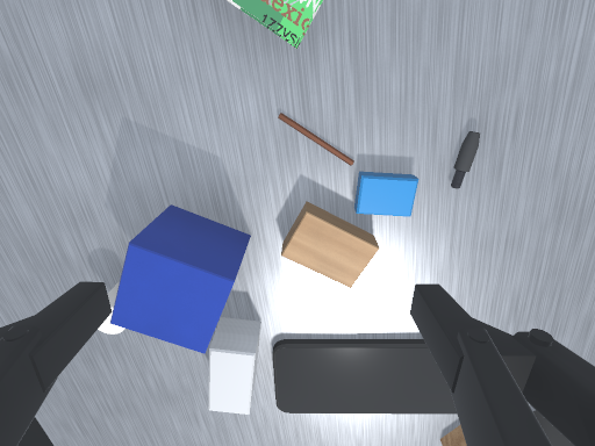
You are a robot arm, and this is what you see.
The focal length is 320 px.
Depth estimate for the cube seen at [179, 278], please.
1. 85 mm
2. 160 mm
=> 2
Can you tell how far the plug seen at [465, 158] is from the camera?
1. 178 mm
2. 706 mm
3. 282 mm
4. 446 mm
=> 1
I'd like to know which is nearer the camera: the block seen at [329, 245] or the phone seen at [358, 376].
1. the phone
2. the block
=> 2
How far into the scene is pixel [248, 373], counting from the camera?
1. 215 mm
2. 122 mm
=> 1
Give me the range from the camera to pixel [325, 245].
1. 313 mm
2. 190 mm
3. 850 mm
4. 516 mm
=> 2
